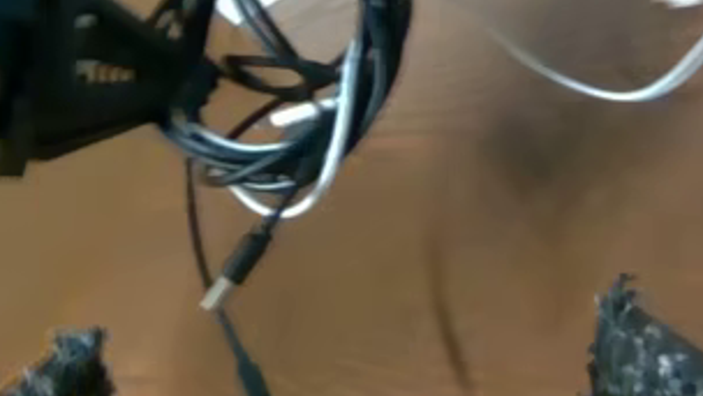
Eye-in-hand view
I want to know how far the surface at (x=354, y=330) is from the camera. 43.1 cm.
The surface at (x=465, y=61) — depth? 49.9 cm.
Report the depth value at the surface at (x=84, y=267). 95.4 cm.
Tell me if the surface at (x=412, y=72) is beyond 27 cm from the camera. Yes.
